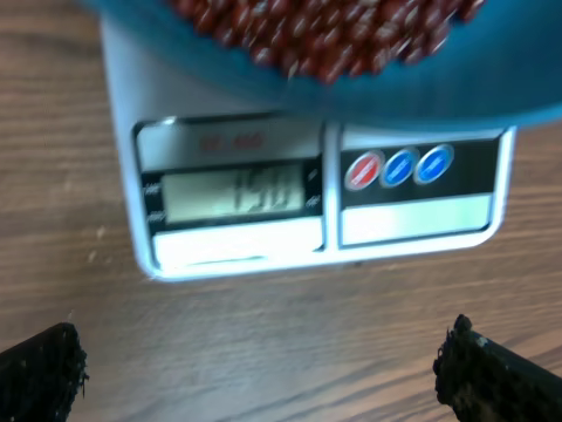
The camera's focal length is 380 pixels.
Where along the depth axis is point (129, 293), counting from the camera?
16.1cm
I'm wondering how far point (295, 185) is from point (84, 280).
9.7cm
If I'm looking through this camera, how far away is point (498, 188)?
16.1cm
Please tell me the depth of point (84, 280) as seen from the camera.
15.7cm
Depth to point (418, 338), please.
18.7cm
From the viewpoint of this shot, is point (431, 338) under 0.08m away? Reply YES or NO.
NO
